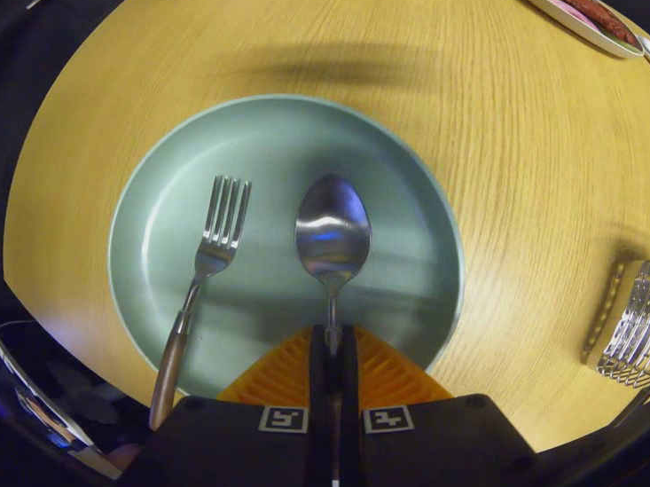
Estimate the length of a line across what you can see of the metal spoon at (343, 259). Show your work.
True size: about 3.3 cm
Edge pixels: (307, 272), (368, 252)
Size in the image = sqrt((368 - 307)^2 + (272 - 252)^2) = 64 px
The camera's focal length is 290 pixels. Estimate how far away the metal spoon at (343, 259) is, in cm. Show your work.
Depth = focal length * true size / size in the image = 290 * 3.3 / 64 = 15.0 cm
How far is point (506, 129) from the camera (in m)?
0.158
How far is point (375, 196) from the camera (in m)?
0.153
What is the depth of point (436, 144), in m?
0.163
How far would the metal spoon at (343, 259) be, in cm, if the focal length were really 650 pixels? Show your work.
Depth = focal length * true size / size in the image = 650 * 3.3 / 64 = 33.5 cm
